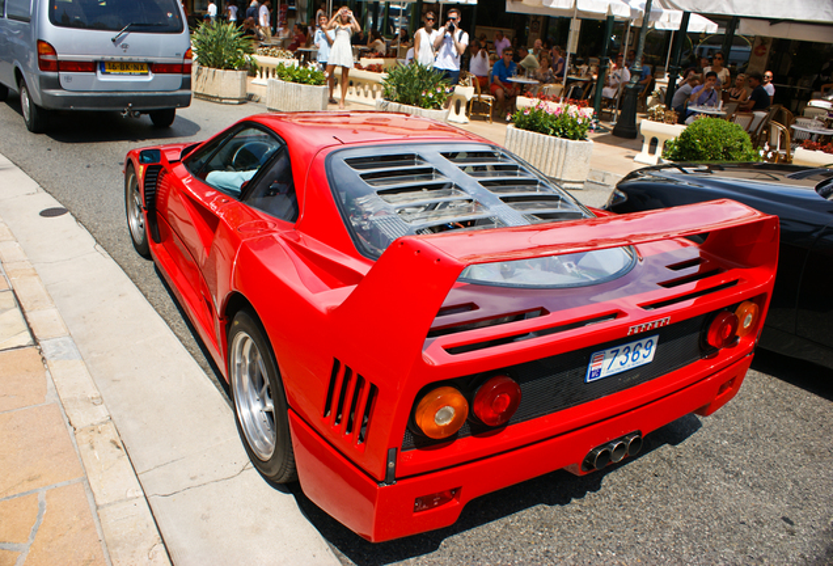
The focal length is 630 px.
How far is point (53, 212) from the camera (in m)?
5.900
